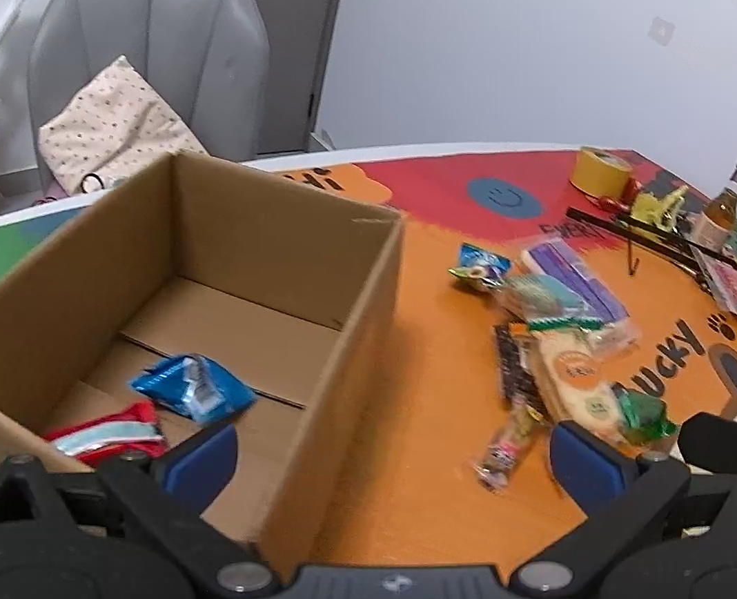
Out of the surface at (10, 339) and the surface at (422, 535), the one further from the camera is the surface at (422, 535).
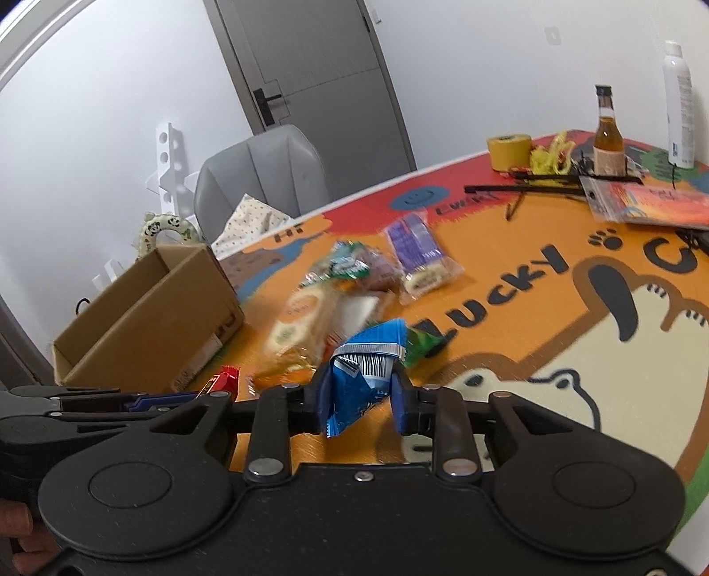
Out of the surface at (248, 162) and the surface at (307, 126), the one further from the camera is the surface at (307, 126).
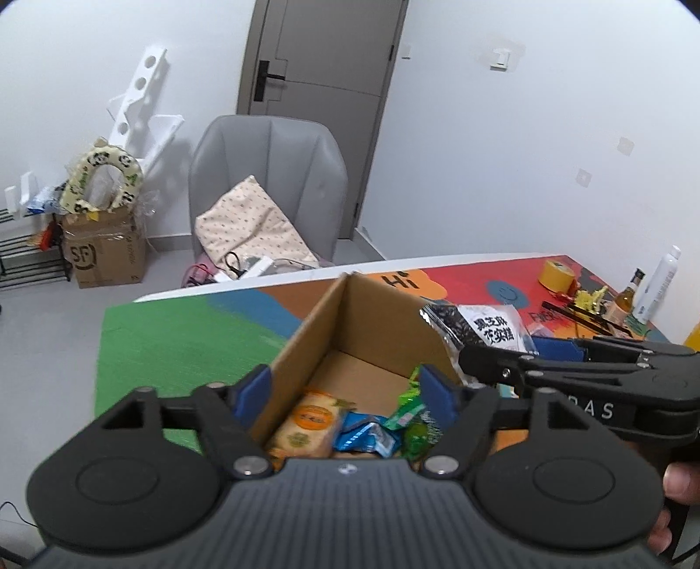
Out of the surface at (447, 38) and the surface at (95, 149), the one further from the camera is the surface at (447, 38).
